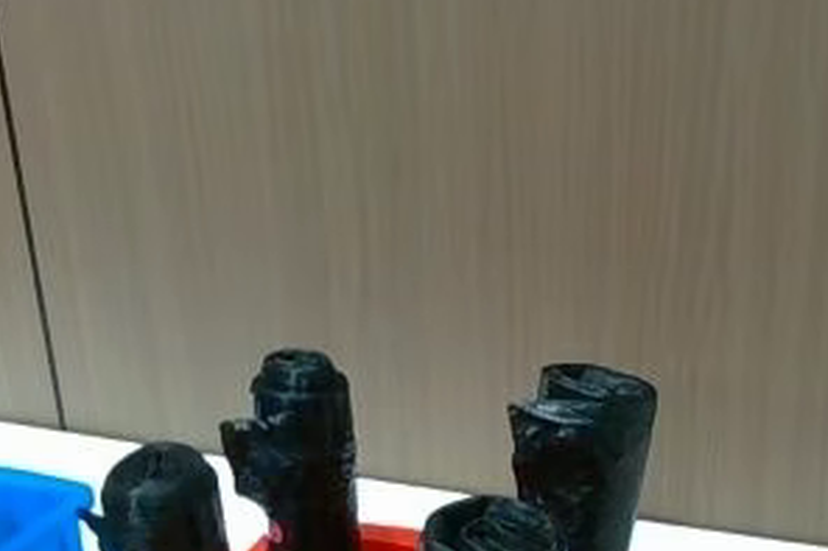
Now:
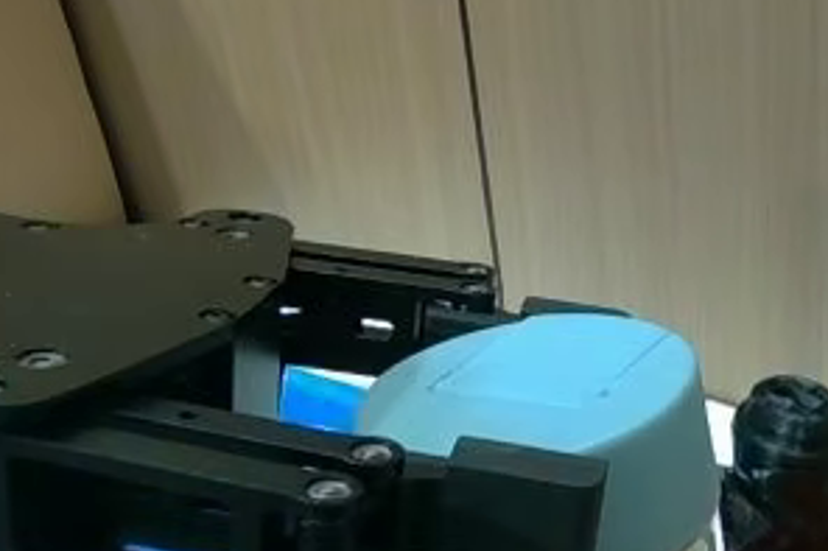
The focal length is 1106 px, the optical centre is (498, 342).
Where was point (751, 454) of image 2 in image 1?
[268, 406]
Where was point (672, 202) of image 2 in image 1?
[210, 283]
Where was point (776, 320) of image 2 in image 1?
hidden
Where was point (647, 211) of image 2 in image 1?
[189, 293]
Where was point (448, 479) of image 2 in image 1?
moved
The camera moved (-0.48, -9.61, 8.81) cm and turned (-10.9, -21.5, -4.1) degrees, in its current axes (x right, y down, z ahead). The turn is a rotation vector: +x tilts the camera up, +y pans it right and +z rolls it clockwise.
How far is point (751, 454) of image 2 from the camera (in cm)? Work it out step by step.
Same point in image 1: (268, 406)
Lens distortion: small
Without the rotation = (268, 406) rotated by (10.9, 21.5, 4.1) degrees = (693, 191)
Disparity in y = 191 - 454 = -263 px
Pixels from centre = 191 - 342 = -151 px
Depth = (focal length × move down - pixels from centre × move ahead) / disparity = (1106 × (-9.61) - (-151) × 8.81) / (-263) = (-10628.66 - (-1330.31)) / (-263) = -9298.35 / (-263) = 35.4 cm
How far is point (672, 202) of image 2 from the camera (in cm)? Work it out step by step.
Same point in image 1: (210, 283)
Lens distortion: small
Without the rotation = (210, 283) rotated by (10.9, 21.5, 4.1) degrees = (643, 63)
Disparity in y = 63 - 202 = -139 px
Pixels from centre = 63 - 342 = -279 px
Depth = (focal length × move down - pixels from centre × move ahead) / disparity = (1106 × (-9.61) - (-279) × 8.81) / (-139) = (-10628.66 - (-2457.99)) / (-139) = -8170.67 / (-139) = 58.8 cm
